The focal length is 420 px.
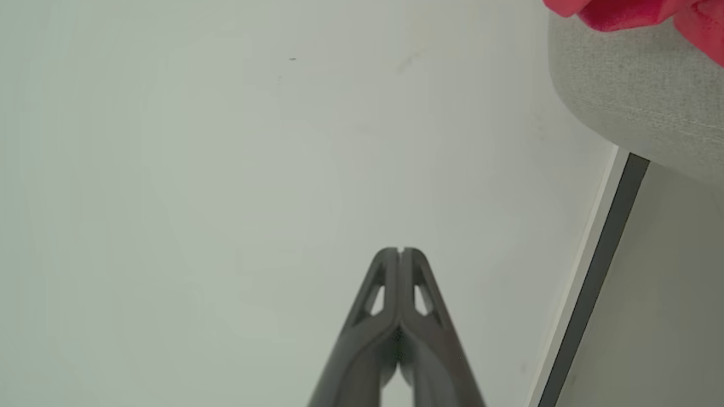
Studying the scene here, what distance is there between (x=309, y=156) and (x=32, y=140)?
1.365ft

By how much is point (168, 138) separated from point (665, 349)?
831 mm

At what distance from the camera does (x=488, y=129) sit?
0.644 metres

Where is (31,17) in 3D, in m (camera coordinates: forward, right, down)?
(0.615, -0.452, -0.255)

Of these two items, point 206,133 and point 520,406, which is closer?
point 206,133

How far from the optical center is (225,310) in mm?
760

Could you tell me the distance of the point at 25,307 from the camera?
767mm

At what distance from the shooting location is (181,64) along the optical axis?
63.0 centimetres

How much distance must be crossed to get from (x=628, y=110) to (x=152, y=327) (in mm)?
810

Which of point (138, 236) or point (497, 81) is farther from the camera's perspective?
point (138, 236)

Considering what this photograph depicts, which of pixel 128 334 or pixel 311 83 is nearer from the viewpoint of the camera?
pixel 311 83

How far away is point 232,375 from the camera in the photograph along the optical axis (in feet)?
2.641

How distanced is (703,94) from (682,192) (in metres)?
0.509

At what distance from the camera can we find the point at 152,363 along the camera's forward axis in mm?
800

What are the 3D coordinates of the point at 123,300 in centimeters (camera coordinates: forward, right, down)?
(75.7, -41.8, 17.1)

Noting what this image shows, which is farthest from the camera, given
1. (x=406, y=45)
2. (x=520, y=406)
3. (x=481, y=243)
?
(x=520, y=406)

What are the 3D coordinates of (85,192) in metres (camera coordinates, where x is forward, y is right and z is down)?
(0.697, -0.437, -0.016)

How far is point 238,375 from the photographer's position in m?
0.805

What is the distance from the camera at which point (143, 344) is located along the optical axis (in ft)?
2.581

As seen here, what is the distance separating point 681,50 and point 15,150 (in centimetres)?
84.0

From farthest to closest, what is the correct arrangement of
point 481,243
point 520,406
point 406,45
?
point 520,406, point 481,243, point 406,45

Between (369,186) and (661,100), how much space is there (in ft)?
1.578

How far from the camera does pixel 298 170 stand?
67.5 cm
